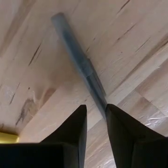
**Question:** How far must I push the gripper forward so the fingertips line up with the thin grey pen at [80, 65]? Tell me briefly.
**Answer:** 0.6 centimetres in the pointing direction.

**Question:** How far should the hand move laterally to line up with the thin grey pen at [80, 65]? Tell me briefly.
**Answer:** 1.2 centimetres to the left, approximately.

